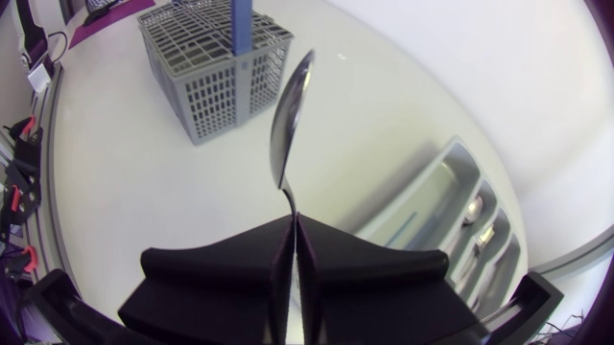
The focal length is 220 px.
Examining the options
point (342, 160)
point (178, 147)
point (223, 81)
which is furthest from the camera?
point (342, 160)

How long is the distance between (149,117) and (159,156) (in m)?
0.078

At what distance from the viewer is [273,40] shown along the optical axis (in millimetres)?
212

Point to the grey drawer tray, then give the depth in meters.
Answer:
(436, 187), 0.311 meters

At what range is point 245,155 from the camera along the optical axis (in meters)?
0.273

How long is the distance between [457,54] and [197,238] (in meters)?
0.706

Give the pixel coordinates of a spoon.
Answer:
(291, 105)

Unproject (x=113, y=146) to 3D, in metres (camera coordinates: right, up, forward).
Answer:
(-0.270, 0.023, 0.234)

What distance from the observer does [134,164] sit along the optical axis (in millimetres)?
232

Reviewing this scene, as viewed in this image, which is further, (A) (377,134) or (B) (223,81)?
(A) (377,134)

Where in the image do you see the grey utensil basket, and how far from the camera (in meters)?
[207,66], 0.173 meters

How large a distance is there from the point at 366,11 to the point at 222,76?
2.072ft

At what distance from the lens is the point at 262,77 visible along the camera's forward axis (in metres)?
0.250

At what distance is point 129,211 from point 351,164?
0.301 m

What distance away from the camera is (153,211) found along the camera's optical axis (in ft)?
0.693

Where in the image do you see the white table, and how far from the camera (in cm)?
[144, 192], 21.9 cm

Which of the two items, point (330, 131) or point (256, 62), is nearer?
point (256, 62)

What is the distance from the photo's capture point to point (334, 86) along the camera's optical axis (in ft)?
1.236

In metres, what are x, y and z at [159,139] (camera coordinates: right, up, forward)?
(-0.191, 0.031, 0.257)

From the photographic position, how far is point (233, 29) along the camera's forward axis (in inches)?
6.44

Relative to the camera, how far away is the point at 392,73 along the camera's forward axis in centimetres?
45.8
